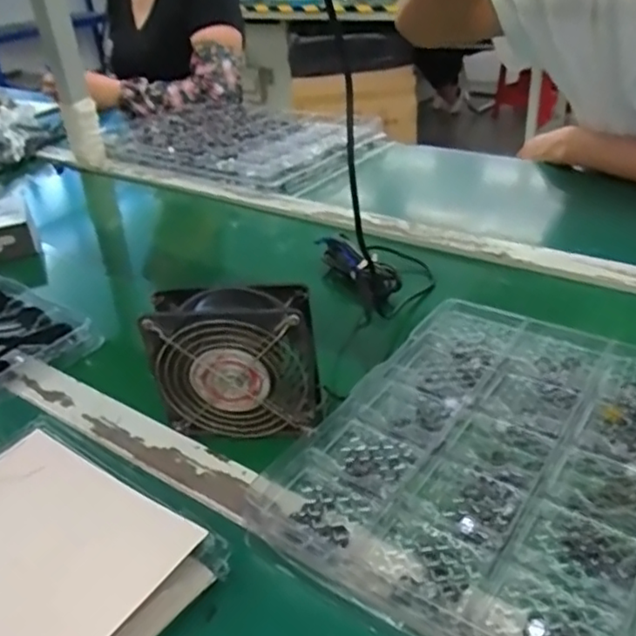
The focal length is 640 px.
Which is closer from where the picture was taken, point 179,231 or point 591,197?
point 591,197

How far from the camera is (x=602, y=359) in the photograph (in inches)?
20.37

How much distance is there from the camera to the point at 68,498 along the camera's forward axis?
0.440 metres

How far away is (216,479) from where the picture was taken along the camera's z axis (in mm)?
460

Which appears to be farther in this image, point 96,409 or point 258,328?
point 96,409

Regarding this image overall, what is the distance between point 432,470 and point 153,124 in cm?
108.6

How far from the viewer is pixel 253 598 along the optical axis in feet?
1.248

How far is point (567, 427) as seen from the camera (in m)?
0.464

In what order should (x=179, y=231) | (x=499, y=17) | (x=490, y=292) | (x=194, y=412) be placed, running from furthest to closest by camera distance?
(x=179, y=231), (x=499, y=17), (x=490, y=292), (x=194, y=412)

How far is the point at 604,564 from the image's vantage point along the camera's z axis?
365 millimetres

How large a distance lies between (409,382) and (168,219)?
133.5cm

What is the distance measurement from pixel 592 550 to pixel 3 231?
0.780 m

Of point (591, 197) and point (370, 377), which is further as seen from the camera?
point (591, 197)

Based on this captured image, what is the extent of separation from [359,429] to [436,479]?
73 mm

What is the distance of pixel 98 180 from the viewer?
119.5cm

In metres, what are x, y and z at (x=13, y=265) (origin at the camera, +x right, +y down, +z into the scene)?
(-0.415, -0.072, 0.871)

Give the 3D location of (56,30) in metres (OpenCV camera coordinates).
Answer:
(-0.457, -0.502, 1.115)

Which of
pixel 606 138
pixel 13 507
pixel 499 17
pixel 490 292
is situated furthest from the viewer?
pixel 606 138

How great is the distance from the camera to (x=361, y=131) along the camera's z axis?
3.669ft

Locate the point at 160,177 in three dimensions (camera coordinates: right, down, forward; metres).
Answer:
(-0.266, -0.238, 1.081)

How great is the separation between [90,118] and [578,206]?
0.873m

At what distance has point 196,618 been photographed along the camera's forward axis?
1.211 feet
